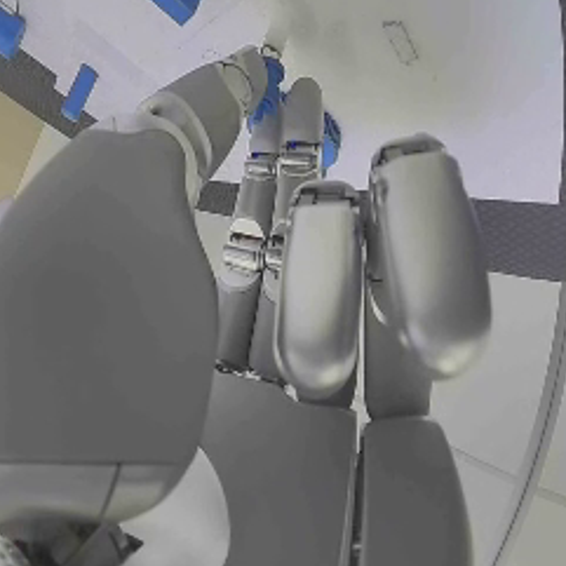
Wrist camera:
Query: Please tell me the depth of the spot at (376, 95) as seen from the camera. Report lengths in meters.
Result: 0.144m
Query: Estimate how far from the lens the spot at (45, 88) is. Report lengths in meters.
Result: 0.315m
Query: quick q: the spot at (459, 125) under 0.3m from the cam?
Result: yep
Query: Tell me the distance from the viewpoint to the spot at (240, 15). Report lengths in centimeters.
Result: 12.2cm
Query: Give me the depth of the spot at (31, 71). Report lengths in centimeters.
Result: 27.7cm
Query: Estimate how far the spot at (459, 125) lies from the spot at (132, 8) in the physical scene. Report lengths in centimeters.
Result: 17.7cm
